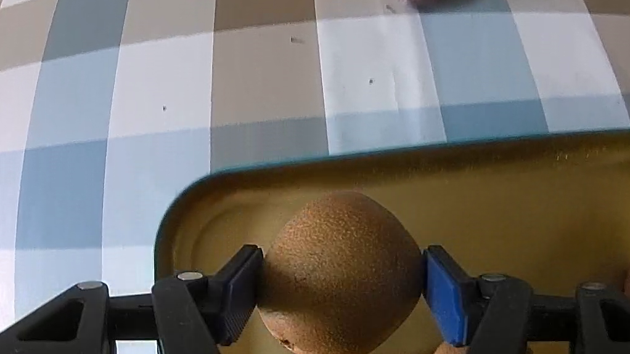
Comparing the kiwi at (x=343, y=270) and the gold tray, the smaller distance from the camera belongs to the kiwi.
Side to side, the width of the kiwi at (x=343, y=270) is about 5.3 cm.
